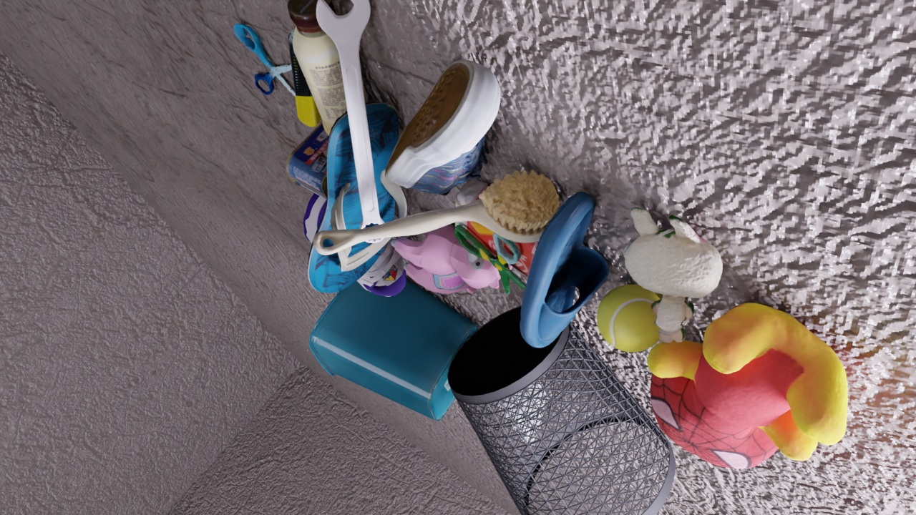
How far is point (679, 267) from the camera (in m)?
0.512
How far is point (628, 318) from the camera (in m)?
0.600
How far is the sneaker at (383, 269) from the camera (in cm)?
91.4
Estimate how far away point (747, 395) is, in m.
0.531
